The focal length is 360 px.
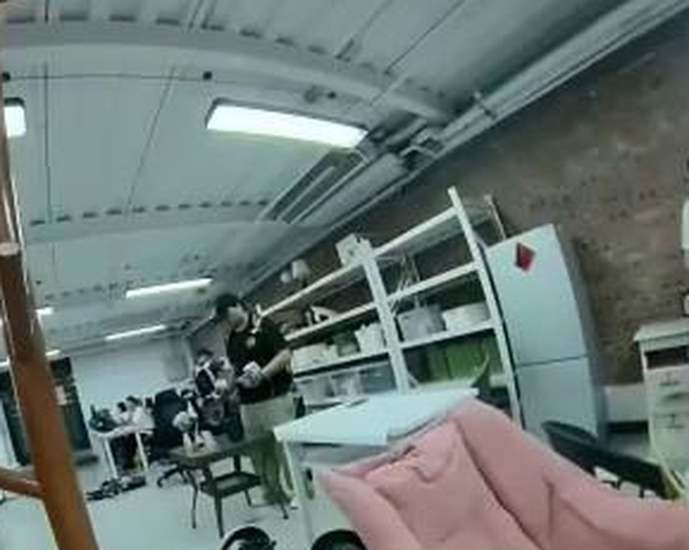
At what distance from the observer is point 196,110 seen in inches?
92.10

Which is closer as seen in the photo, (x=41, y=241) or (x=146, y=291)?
(x=41, y=241)

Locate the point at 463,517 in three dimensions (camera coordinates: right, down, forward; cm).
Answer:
(32.4, 52.8, 77.1)

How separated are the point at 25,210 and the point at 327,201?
9.355 ft

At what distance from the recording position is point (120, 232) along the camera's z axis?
2.94m

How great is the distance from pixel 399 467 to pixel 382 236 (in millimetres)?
3490

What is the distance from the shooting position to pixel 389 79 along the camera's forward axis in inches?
111.76

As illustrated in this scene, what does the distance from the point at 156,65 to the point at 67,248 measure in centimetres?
219.5

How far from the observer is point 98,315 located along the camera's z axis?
13.107 feet

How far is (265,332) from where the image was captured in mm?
2516

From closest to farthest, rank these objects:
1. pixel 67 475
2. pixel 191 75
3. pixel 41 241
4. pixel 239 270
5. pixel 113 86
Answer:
pixel 67 475 → pixel 113 86 → pixel 191 75 → pixel 41 241 → pixel 239 270

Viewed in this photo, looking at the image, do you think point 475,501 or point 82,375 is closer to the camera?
point 475,501

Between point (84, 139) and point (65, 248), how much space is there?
1.53 meters

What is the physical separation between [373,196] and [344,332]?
147.3 cm

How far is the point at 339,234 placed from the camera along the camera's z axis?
4509 mm

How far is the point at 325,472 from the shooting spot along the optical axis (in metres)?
0.62

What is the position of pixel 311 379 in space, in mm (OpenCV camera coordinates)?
(-329, 1151, 4010)

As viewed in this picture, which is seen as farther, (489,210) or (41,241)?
(489,210)

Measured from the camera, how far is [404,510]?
2.156 feet

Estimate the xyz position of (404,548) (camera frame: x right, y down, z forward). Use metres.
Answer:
(0.139, 0.436, 0.527)

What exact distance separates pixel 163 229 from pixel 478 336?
2.92 metres

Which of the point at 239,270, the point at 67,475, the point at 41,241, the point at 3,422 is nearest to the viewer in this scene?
the point at 67,475

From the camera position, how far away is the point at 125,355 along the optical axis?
4.13 meters
